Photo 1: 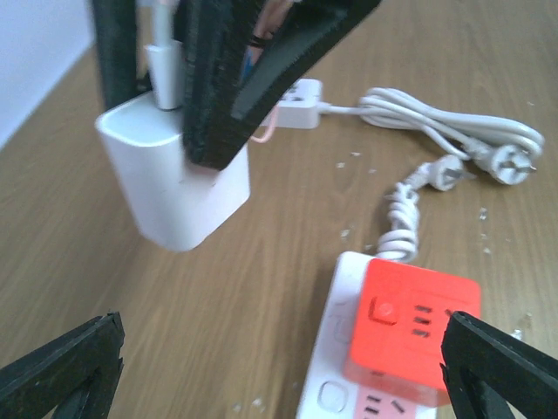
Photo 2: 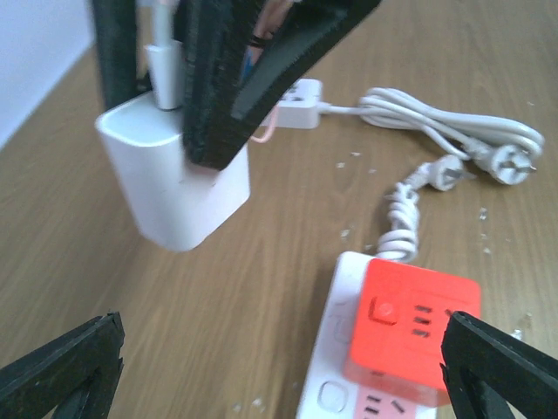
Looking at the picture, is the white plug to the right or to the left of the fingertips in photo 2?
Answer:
Right
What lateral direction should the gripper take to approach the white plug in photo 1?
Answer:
Right
